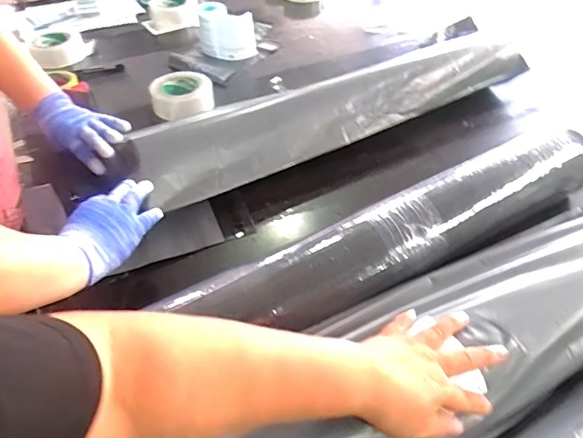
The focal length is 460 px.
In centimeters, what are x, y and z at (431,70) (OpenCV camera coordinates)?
(26.8, -28.3, 87.8)

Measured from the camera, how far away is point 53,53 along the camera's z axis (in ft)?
3.69

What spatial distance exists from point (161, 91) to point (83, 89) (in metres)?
0.16

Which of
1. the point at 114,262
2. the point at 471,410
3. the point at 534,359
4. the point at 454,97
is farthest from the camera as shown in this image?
the point at 454,97

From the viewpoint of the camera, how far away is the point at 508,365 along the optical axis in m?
0.47

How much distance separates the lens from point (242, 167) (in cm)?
73.5

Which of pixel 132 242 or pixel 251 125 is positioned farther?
pixel 251 125

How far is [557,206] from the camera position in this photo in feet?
2.40

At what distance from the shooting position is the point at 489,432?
459 mm

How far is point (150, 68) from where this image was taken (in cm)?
113.6

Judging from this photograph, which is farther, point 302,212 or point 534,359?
point 302,212

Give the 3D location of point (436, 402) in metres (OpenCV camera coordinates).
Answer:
(0.125, 0.158, 0.396)

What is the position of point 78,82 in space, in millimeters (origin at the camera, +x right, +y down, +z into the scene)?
(-460, -294, 990)

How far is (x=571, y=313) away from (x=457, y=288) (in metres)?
0.12

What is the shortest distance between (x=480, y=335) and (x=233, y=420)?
0.901 ft

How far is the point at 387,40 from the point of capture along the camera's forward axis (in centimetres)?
121.0

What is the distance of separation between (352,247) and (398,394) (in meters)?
0.22

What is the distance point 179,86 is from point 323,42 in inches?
16.85

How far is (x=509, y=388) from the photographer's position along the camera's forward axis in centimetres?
46.4

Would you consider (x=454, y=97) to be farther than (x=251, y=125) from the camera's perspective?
Yes

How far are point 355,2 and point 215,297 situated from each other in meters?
1.27

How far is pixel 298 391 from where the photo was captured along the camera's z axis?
0.34 meters

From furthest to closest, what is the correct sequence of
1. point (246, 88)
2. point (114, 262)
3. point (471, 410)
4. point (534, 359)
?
point (246, 88) > point (114, 262) > point (534, 359) > point (471, 410)
